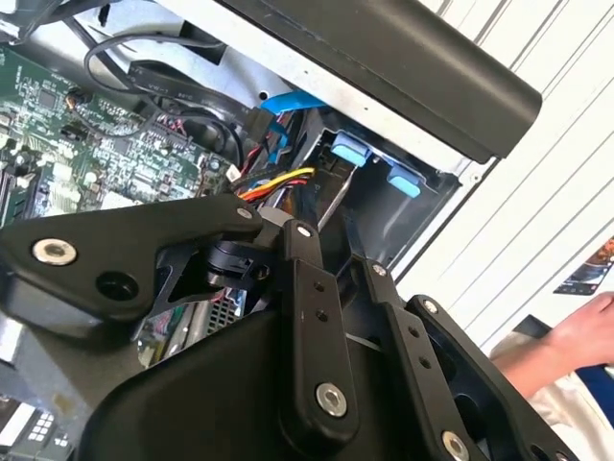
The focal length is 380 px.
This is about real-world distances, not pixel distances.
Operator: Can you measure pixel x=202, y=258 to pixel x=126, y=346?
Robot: 0.044 metres
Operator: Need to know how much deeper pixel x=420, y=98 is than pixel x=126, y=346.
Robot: 0.084 metres
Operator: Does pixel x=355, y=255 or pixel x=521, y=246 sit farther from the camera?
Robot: pixel x=521, y=246
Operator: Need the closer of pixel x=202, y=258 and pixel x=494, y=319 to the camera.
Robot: pixel x=202, y=258
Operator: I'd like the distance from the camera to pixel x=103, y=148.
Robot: 0.308 metres
